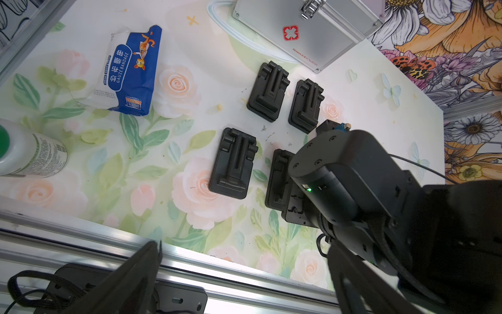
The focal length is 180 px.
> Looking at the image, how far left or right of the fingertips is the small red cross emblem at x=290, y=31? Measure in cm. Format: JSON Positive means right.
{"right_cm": 10}
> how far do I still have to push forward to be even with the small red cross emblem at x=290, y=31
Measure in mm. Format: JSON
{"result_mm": 386}
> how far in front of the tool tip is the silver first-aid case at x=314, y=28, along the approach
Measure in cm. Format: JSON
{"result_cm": 37}
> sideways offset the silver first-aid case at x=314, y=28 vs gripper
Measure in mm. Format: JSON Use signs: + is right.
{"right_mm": 142}
